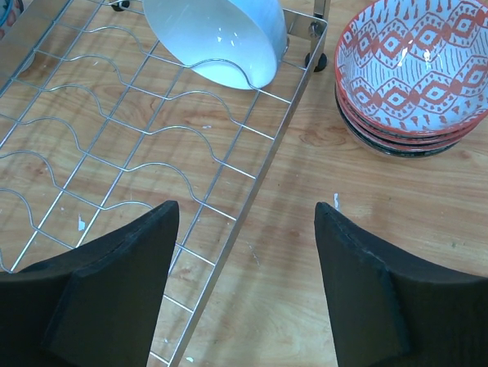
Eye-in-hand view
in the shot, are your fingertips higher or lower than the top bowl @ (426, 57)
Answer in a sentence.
In the shot, the fingertips appear lower than the top bowl @ (426, 57).
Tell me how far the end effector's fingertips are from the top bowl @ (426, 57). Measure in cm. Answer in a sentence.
The top bowl @ (426, 57) is located 22.0 cm from the end effector's fingertips.
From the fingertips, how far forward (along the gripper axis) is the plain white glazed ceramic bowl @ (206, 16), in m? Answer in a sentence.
The forward offset of the plain white glazed ceramic bowl @ (206, 16) from the gripper's fingertips along the approach axis is 0.200 m.
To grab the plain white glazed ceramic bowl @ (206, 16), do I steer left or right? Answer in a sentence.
The plain white glazed ceramic bowl @ (206, 16) lies to the gripper's left.
